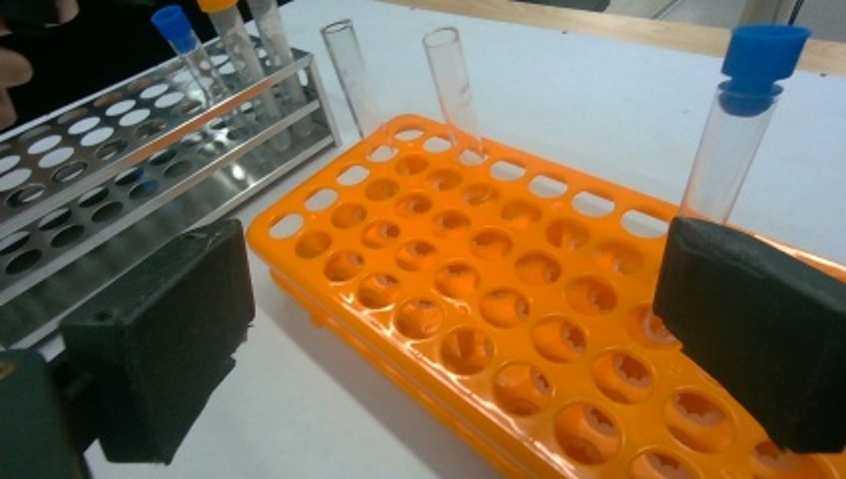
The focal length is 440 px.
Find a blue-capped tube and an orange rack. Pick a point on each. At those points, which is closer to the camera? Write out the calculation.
Blue-capped tube: at (765, 46), depth ≈ 10.6 cm
Orange rack: at (471, 264), depth ≈ 17.6 cm
Compare the depths: 10.6 < 17.6
Closer: blue-capped tube
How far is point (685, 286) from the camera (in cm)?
7.8
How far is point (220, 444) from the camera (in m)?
0.190
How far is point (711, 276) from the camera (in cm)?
7.4
